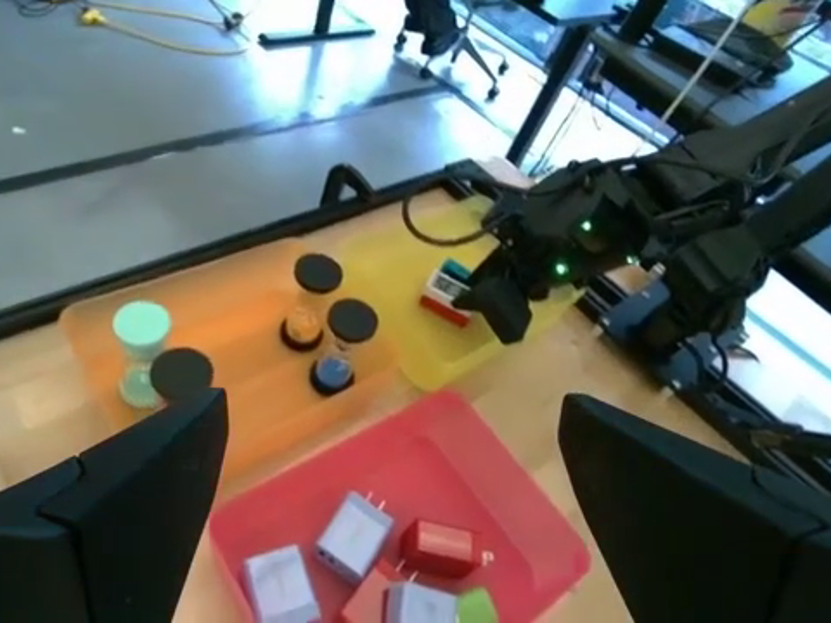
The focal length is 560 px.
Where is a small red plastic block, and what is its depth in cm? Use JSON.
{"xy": [440, 547], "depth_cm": 44.0}
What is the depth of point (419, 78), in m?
3.04
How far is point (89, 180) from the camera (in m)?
1.89
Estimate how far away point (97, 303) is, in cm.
49.5
